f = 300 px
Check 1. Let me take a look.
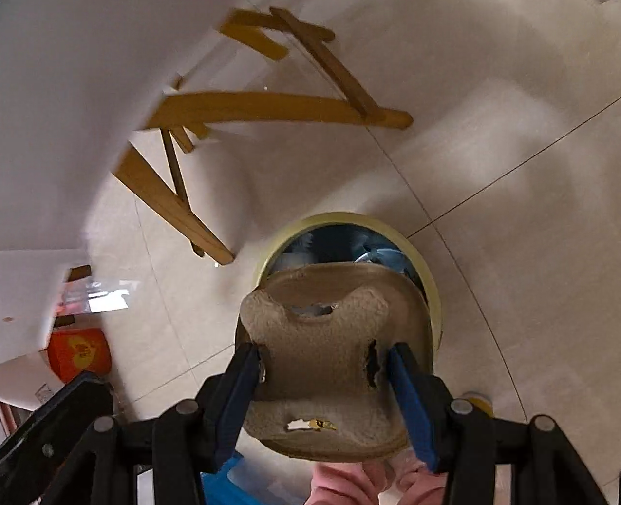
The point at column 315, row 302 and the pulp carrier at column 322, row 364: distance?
about 37 mm
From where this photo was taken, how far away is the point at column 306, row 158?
about 624 mm
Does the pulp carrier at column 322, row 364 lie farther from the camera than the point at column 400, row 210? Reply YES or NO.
NO
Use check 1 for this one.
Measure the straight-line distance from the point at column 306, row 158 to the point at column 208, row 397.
about 597 mm
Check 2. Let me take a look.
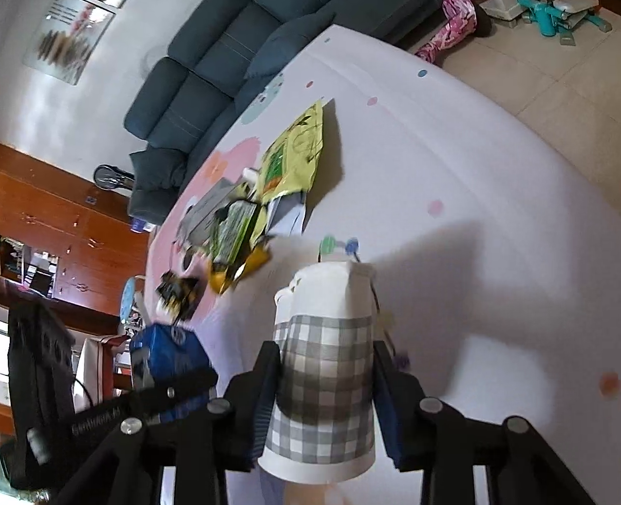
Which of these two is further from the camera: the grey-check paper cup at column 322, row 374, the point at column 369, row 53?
the point at column 369, row 53
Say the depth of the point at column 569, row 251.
about 116 mm
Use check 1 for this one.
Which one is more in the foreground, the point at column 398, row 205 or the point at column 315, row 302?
the point at column 315, row 302
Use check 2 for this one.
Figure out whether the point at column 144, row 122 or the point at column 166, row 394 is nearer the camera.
the point at column 166, row 394
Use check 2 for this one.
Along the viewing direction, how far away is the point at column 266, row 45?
about 1117 mm
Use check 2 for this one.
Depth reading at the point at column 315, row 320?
about 109 mm
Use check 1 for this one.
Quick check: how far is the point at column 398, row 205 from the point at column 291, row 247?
about 258 mm
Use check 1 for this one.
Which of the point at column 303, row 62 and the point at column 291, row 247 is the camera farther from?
the point at column 303, row 62
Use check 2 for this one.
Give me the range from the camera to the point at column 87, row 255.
about 2126 mm
